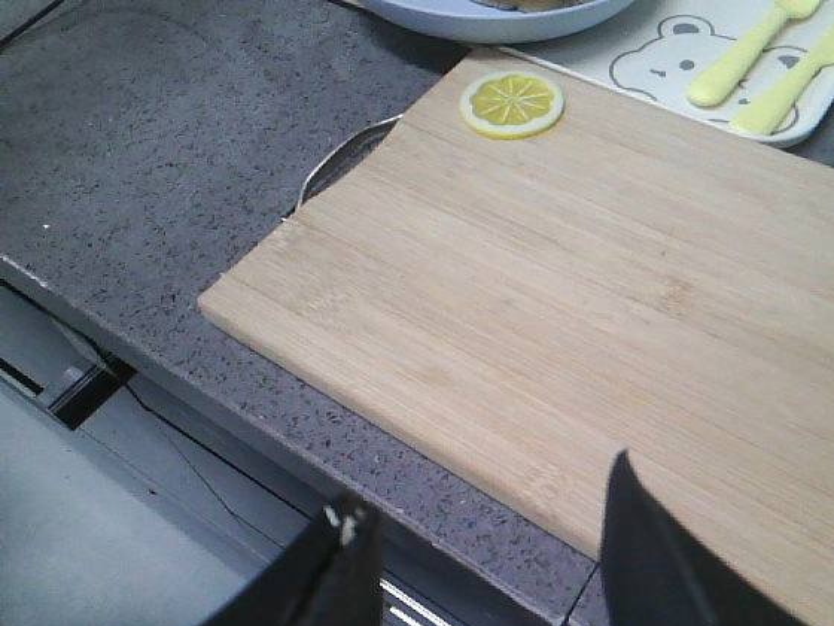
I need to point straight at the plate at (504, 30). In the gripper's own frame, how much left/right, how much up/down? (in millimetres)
right: 13 millimeters; up: 89 millimeters
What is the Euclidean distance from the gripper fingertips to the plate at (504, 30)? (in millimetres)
380 millimeters
